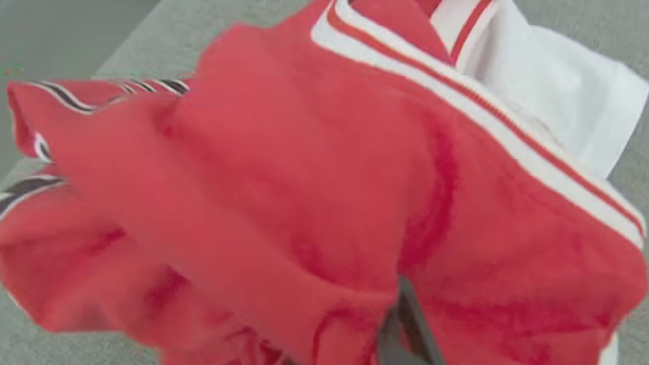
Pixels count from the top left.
Tell me: the spot at pixel x=38, y=29 or the spot at pixel x=613, y=108, which is nearer the camera?
Answer: The spot at pixel x=613, y=108.
From where this photo was taken, how far away is the spot at pixel x=514, y=90?
Answer: 0.204 meters.
Looking at this photo, what's the depth of the spot at pixel x=524, y=24?
Answer: 0.213 meters.
